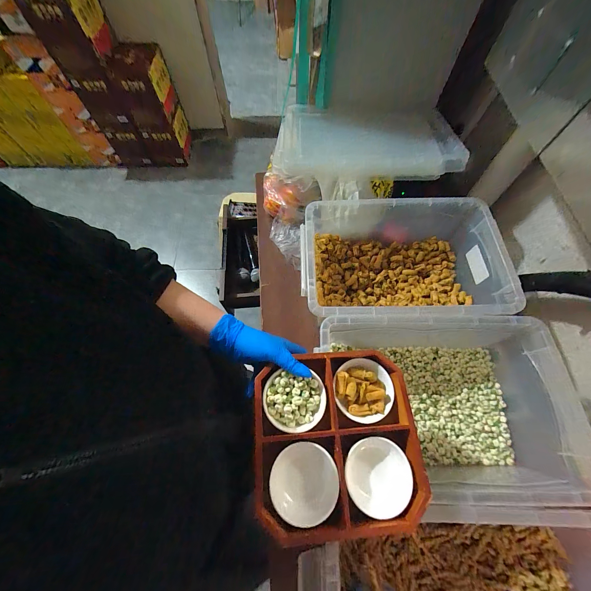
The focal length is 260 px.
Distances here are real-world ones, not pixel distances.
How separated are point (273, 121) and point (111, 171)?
1.406 meters

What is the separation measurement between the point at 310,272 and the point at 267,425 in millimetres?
282

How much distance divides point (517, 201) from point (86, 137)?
2.664 meters

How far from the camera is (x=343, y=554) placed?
402 millimetres

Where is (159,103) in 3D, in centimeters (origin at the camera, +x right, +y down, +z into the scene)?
(-96.5, -136.2, 184.3)

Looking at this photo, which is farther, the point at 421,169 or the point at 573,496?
the point at 421,169

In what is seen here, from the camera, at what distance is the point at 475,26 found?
56.9 centimetres

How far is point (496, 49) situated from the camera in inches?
24.43

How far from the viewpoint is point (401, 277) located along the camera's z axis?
0.648 meters

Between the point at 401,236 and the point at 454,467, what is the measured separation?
0.531 metres

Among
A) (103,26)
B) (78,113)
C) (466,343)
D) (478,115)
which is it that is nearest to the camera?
(466,343)

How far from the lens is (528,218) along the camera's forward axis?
2.250 ft

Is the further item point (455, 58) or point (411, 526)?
point (455, 58)

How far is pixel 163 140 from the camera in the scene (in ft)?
6.554

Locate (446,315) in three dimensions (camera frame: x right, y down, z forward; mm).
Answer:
(263, 35, 452)

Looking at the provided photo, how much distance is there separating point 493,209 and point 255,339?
0.819 metres

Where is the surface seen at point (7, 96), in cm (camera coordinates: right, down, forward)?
(-190.5, -131.4, 171.5)

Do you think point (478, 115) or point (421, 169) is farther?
point (478, 115)

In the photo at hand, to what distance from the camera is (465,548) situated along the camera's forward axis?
1.334ft

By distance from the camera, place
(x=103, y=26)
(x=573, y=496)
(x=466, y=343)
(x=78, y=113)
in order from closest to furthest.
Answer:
(x=573, y=496)
(x=466, y=343)
(x=103, y=26)
(x=78, y=113)

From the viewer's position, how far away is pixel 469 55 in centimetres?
65.1

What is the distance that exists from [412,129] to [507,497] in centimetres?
99.9

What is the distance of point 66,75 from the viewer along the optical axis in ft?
5.371
